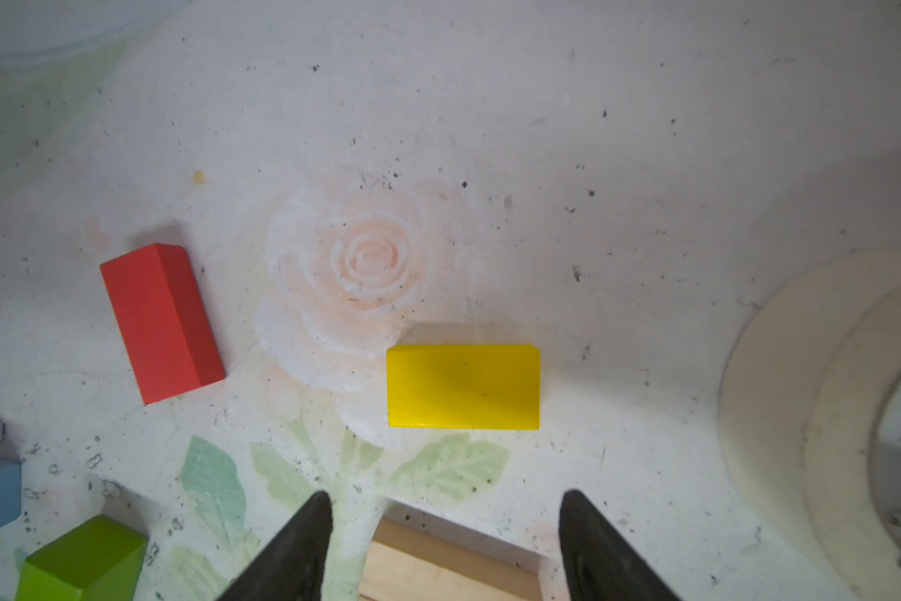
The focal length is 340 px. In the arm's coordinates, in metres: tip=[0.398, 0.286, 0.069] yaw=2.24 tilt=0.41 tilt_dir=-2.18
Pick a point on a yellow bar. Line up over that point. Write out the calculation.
Yellow bar: at (463, 386)
Going straight down, the gripper lands at: (459, 430)
Gap right in the image ≈ 0.003 m
Gap up in the image ≈ 0.022 m
Image right, in the arm's axes = (cos(yaw), sin(yaw)) = (cos(2.24), sin(2.24)) = (-0.620, 0.784)
Image up, in the arm's axes = (-sin(yaw), cos(yaw)) = (-0.784, -0.620)
Move = gap right × image right + gap up × image up = 0.003 × (-0.620, 0.784) + 0.022 × (-0.784, -0.620) = (-0.019, -0.011) m
Goal = tip + move = (0.398, 0.286) + (-0.019, -0.011) = (0.379, 0.275) m
Length of the move = √((-0.019)² + (-0.011)²) = 0.022 m
Lined up to begin with (within 0.02 m)? 0.022 ≥ 0.02, so no
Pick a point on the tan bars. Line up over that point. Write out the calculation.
Tan bars: at (443, 567)
Going straight down, the gripper lands at: (459, 430)
Gap right in the image ≈ -0.006 m
Gap up in the image ≈ -0.049 m
Image right, in the arm's axes = (cos(yaw), sin(yaw)) = (cos(2.24), sin(2.24)) = (-0.620, 0.784)
Image up, in the arm's axes = (-sin(yaw), cos(yaw)) = (-0.784, -0.620)
Move = gap right × image right + gap up × image up = -0.006 × (-0.620, 0.784) + (-0.049) × (-0.784, -0.620) = (0.042, 0.026) m
Goal = tip + move = (0.398, 0.286) + (0.042, 0.026) = (0.440, 0.312) m
Length of the move = √(0.042² + 0.026²) = 0.049 m
Lined up to begin with (within 0.02 m)? 0.049 ≥ 0.02, so no
